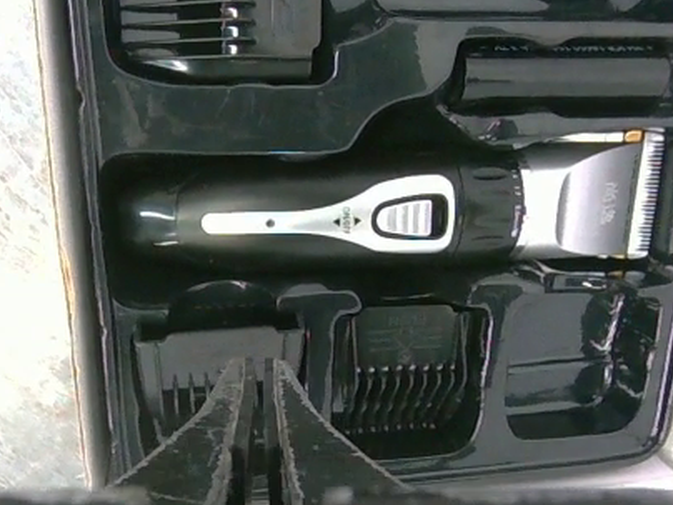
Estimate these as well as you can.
Operator: What's the camera's distance to the spot at pixel 438,189?
Robot: roughly 201 mm
Operator: Taking depth into account, what's the distance between the spot at pixel 452,270 and the spot at pixel 628,77?
Robot: roughly 77 mm
Operator: Work out how far the spot at pixel 612,107 is from the camera's viewpoint.
Robot: roughly 210 mm
